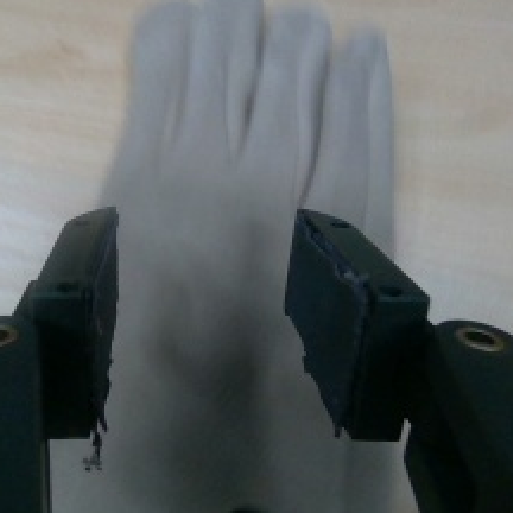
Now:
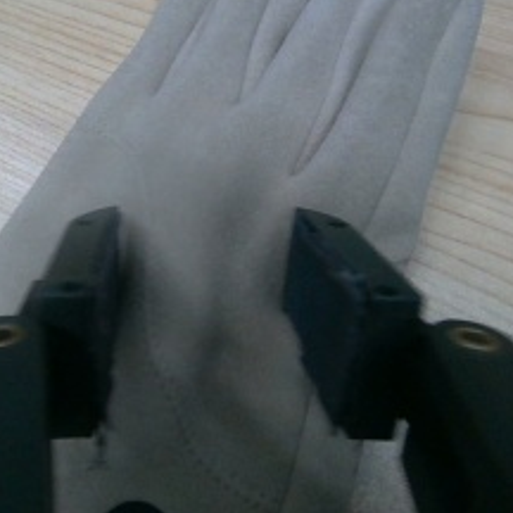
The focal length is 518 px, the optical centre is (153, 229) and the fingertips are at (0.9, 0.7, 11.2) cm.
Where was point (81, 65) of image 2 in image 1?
[81, 156]
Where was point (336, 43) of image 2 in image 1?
[293, 105]
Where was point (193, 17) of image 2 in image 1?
[167, 96]
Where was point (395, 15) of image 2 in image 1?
[334, 80]
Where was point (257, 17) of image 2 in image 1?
[220, 88]
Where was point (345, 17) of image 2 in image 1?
[293, 81]
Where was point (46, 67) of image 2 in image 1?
[50, 164]
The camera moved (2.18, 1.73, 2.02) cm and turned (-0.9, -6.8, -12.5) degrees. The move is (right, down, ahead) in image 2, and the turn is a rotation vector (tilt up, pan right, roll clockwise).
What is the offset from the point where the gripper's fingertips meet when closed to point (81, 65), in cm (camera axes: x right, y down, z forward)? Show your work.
Same point in image 1: (81, 156)
Lens distortion: small
Corrected for the turn = (81, 156) rotated by (0.9, 6.8, 12.5) degrees = (161, 141)
Disparity in x = 161 - 81 = 80 px
Pixels from centre = 161 - 153 = 8 px
Depth = (focal length × move right - pixels from centre × move ahead) / disparity = (518 × 2.18 - 8 × 2.02) / 80 = (1129.24 - 16.16) / 80 = 1113.08 / 80 = 13.9 cm
Right of the camera = (x - centre x) × depth / focal length = (81 - 153) × 13.9 / 518 = -1.9 cm
Down from the camera = (y - centre y) × depth / focal length = (65 - 229) × 13.9 / 518 = -4.4 cm
Offset = (right, down, depth) - fingertips = (-1.9, -4.4, 13.9) - (0.9, 0.7, 11.2) = (-2.8, -5.1, 2.7) cm
Would the fingertips close on that exact spot? no
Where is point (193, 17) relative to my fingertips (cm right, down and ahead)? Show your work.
Same point in image 1: (167, 96)
Lens distortion: small
Corrected for the turn = (167, 96) rotated by (0.9, 6.8, 12.5) degrees = (259, 99)
Disparity in y = 99 - 17 = 82 px
Pixels from centre = 99 - 229 = -130 px
Depth = (focal length × move down - pixels from centre × move ahead) / disparity = (518 × 1.73 - (-130) × 2.02) / 82 = (896.14 - (-262.6)) / 82 = 1158.74 / 82 = 14.1 cm
Right of the camera = (x - centre x) × depth / focal length = (193 - 153) × 14.1 / 518 = 1.1 cm
Down from the camera = (y - centre y) × depth / focal length = (17 - 229) × 14.1 / 518 = -5.8 cm
Offset = (right, down, depth) - fingertips = (1.1, -5.8, 14.1) - (0.9, 0.7, 11.2) = (0.2, -6.5, 2.9) cm
Would the fingertips close on that exact spot? no
